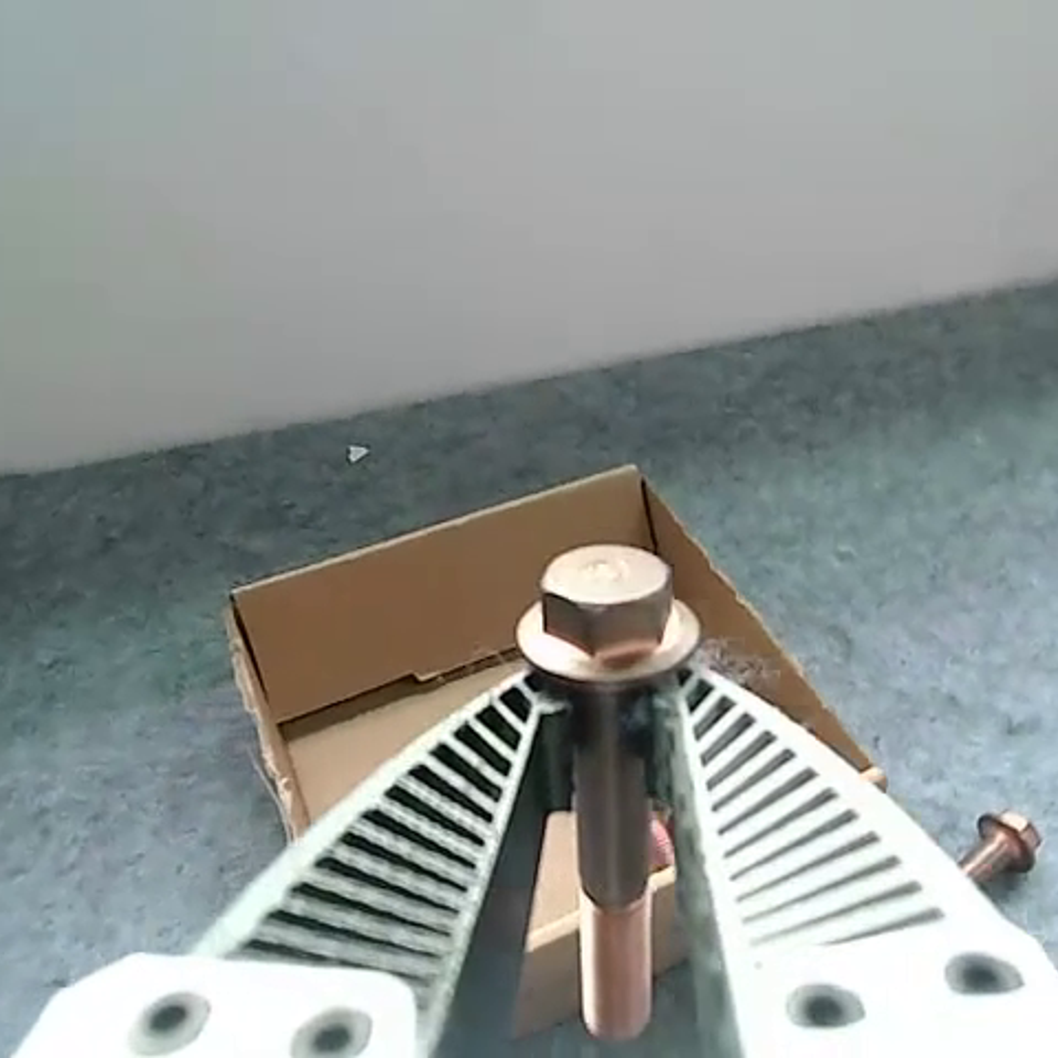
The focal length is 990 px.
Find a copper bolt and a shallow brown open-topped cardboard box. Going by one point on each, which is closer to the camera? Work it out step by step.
Copper bolt: pixel (1008, 836), depth ≈ 31.0 cm
Shallow brown open-topped cardboard box: pixel (362, 644), depth ≈ 34.4 cm
Depths: 31.0 < 34.4
Answer: copper bolt
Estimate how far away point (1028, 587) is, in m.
0.409
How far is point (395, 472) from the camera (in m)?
0.456
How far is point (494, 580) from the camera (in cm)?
36.0
